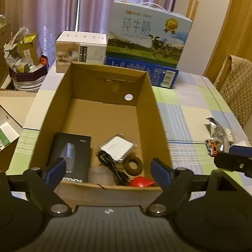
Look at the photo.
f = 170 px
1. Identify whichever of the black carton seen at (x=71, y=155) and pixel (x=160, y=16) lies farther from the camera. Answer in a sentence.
Pixel (x=160, y=16) is further.
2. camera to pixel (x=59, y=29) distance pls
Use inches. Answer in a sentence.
It's 51.7 inches away.
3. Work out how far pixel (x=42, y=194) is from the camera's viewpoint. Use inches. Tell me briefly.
2.6 inches, roughly.
